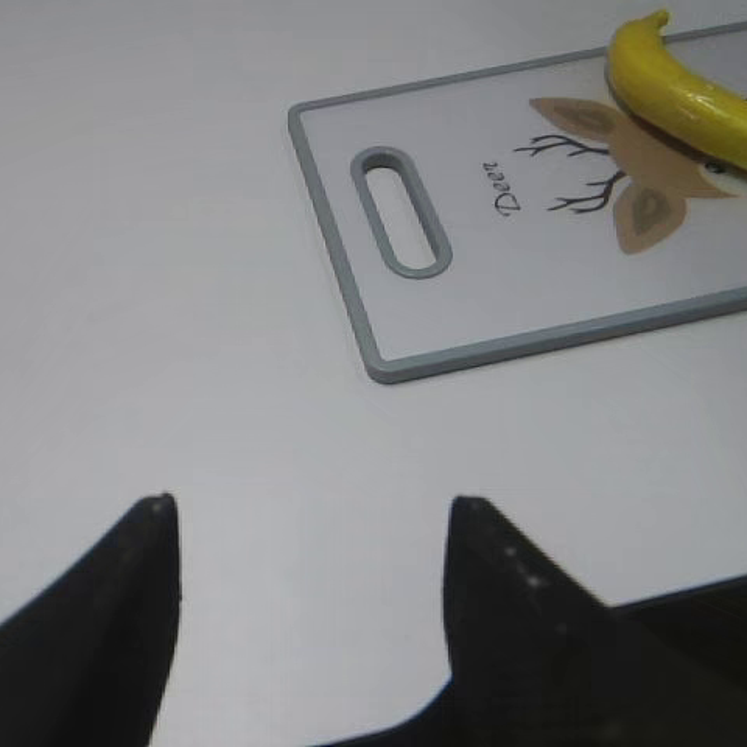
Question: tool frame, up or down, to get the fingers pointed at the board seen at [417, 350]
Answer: Down.

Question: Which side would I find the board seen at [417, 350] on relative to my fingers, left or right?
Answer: Right.

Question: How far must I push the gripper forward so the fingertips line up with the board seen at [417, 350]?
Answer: Around 0.27 m.

